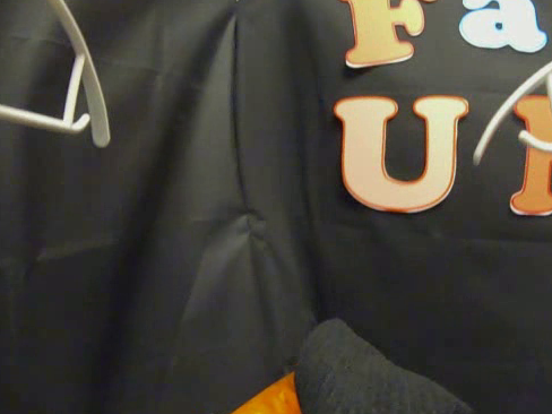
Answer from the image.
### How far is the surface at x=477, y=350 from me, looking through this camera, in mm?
701

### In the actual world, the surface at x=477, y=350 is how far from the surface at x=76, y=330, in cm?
86.3

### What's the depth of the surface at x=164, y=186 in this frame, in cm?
79.8

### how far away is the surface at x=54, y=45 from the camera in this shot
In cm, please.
48.6

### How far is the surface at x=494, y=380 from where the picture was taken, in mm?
671

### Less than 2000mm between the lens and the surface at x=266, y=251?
Yes

